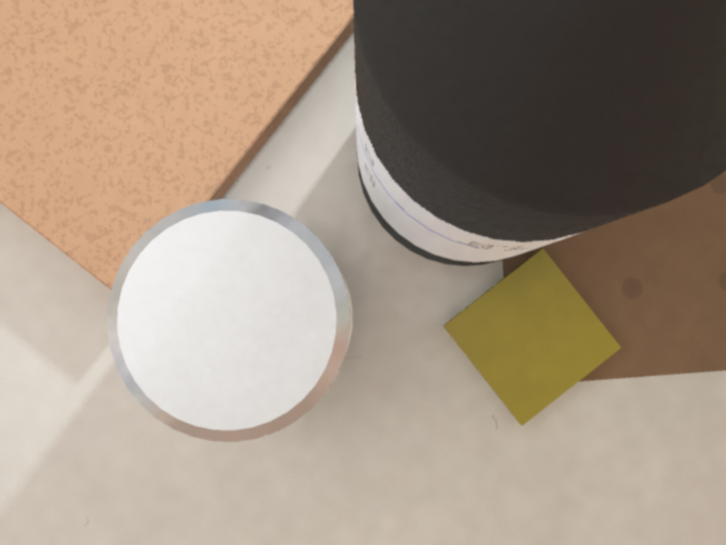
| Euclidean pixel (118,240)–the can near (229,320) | 4 inches |
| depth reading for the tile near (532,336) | 17 inches |
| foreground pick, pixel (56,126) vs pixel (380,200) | pixel (380,200) |
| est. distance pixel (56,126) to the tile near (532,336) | 8 inches |
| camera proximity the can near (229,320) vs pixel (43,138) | the can near (229,320) |
